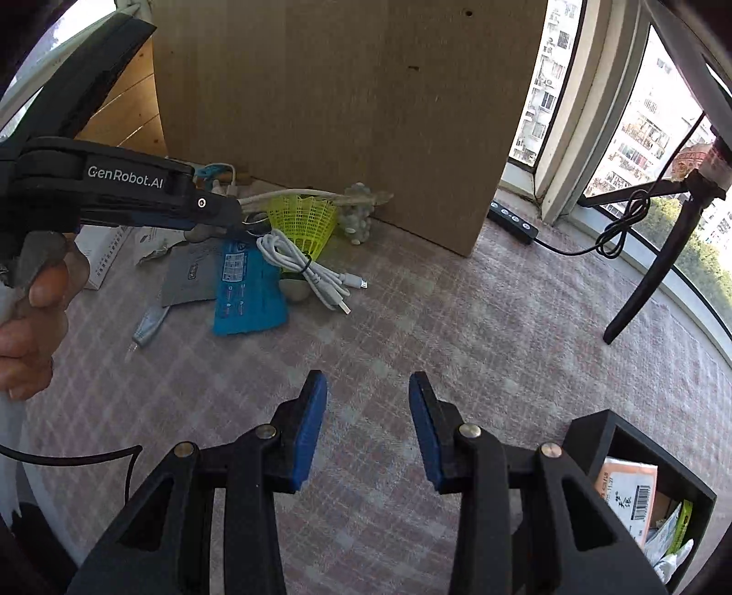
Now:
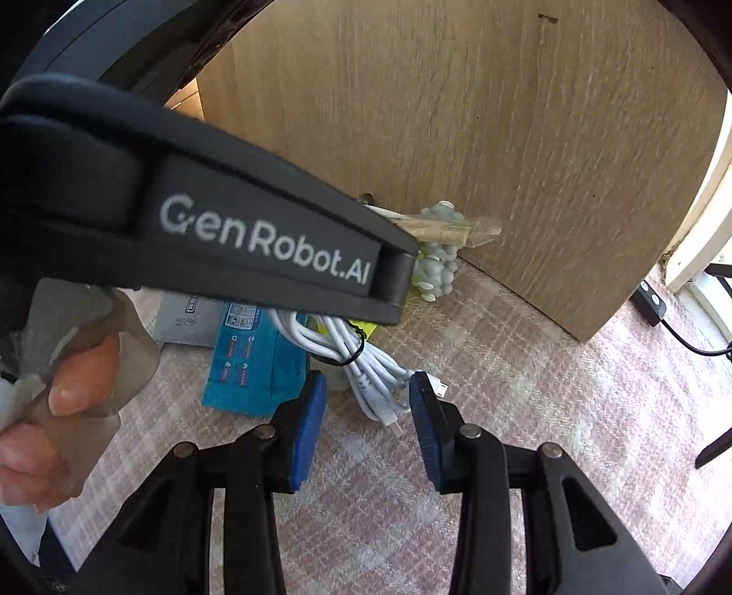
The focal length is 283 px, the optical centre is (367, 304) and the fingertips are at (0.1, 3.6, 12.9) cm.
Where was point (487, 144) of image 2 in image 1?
[381, 144]
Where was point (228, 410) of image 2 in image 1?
[233, 333]
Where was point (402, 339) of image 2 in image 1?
[344, 268]
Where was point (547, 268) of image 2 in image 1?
[429, 213]
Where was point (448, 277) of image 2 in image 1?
[365, 227]
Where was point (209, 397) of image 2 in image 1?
[217, 329]
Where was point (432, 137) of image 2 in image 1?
[346, 142]
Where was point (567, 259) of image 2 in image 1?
[440, 205]
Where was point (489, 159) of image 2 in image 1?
[383, 152]
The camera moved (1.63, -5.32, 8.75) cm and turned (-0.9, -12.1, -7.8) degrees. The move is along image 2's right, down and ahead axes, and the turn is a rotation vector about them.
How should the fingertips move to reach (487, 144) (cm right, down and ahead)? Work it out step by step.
Match in image 1: (381, 144)
Lens distortion: too large to triangulate
Depth by eye ≈ 11.0 cm
Right of the camera ≈ 5.8 cm
Down from the camera ≈ -7.6 cm
From the fingertips = (right, down, depth) - fingertips = (5.8, -7.6, 11.0) - (0.1, 3.6, 12.9) = (5.7, -11.2, -1.9) cm
If I closed now, would that point be between the fingertips? no
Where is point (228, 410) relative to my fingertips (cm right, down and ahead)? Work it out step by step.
Match in image 1: (233, 333)
Lens distortion: too large to triangulate
Depth by eye ≈ 14.0 cm
Right of the camera ≈ -8.0 cm
Down from the camera ≈ 6.1 cm
From the fingertips = (right, down, depth) - fingertips = (-8.0, 6.1, 14.0) - (0.1, 3.6, 12.9) = (-8.1, 2.5, 1.1) cm
If I closed now, would that point be between the fingertips? no
